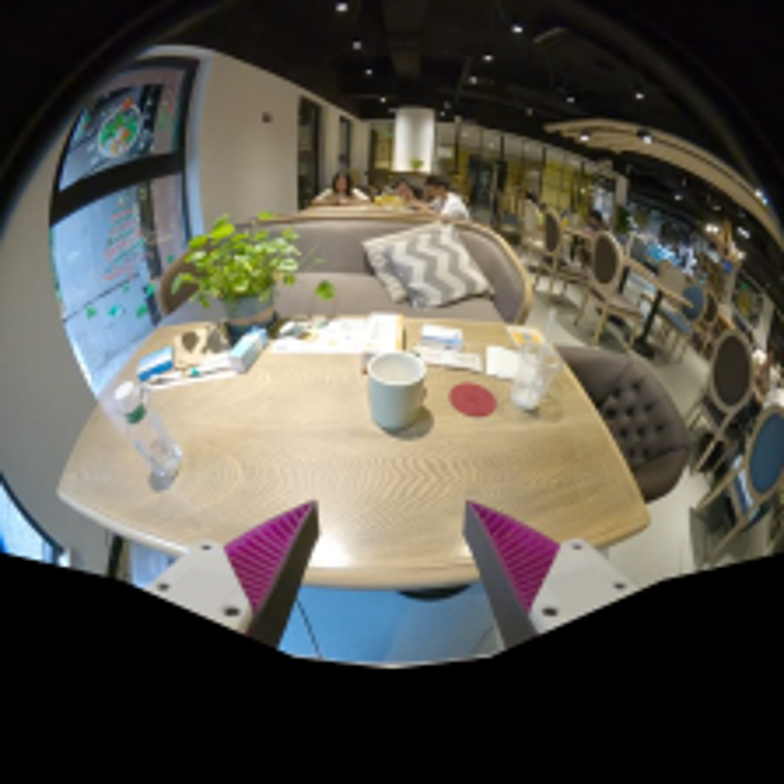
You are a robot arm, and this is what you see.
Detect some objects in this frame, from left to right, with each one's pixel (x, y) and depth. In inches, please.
clear plastic bottle: [155, 446]; 13.5 in
blue tissue pack: [162, 358]; 22.0 in
green potted plant: [239, 267]; 21.7 in
blue tissue pack: [250, 344]; 23.1 in
gray sofa: [334, 239]; 56.7 in
gray chevron pillow: [376, 250]; 54.9 in
white mug: [397, 393]; 17.2 in
gray chevron pillow: [435, 267]; 50.9 in
red round coaster: [474, 400]; 21.7 in
clear drinking glass: [540, 362]; 18.9 in
wooden chair: [554, 264]; 97.7 in
wooden chair: [607, 260]; 70.3 in

